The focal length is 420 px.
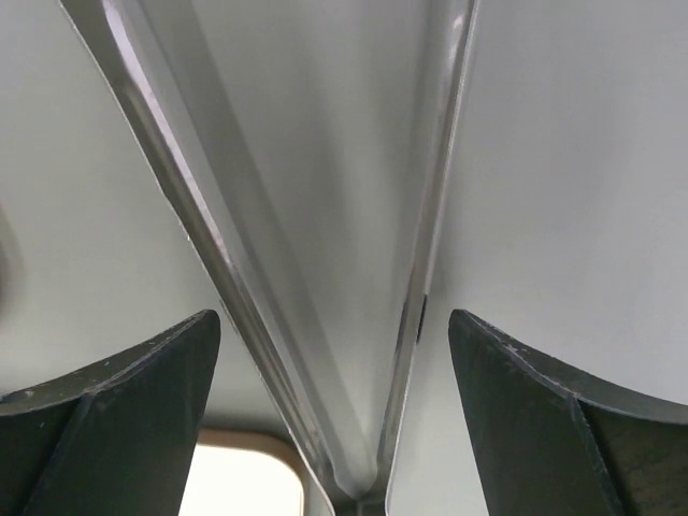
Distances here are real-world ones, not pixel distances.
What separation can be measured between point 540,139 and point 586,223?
35 millimetres

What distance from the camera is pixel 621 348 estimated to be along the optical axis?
161 mm

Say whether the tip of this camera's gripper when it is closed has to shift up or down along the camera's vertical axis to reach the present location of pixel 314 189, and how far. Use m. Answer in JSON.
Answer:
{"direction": "up", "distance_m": 0.044}

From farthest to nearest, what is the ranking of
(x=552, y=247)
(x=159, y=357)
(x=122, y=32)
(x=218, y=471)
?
(x=218, y=471)
(x=552, y=247)
(x=122, y=32)
(x=159, y=357)

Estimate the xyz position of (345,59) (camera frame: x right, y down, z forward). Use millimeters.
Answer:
(1, -62, 129)

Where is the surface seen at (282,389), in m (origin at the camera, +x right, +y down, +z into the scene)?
(-0.025, 0.052, 0.170)

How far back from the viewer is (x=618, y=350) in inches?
6.36

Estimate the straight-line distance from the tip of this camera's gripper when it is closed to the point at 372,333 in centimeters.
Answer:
2.0

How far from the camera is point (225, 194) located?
0.14 meters

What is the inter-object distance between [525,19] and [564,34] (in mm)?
13

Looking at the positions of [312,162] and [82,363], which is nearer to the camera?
[312,162]

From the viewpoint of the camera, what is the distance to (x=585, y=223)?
145mm

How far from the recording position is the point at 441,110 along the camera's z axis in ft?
0.44

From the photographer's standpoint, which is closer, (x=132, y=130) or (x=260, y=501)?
(x=132, y=130)

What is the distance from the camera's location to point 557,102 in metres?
0.13

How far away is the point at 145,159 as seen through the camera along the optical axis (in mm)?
140

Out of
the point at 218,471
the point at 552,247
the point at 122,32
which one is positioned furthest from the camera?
the point at 218,471

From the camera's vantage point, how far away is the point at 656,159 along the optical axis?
0.14 metres

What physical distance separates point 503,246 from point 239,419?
0.412 ft

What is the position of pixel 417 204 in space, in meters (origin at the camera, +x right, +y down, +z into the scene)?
(0.025, -0.019, 0.144)

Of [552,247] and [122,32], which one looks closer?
[122,32]

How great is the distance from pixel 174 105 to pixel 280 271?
6.5 cm

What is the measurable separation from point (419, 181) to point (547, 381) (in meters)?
0.08

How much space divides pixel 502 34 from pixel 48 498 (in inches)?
6.04

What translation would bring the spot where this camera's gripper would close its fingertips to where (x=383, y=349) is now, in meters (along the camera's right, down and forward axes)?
(0.019, 0.014, 0.014)

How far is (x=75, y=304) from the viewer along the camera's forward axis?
0.16 metres

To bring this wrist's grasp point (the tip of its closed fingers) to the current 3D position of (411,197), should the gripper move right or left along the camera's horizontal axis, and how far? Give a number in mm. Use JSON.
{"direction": "right", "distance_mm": 26}
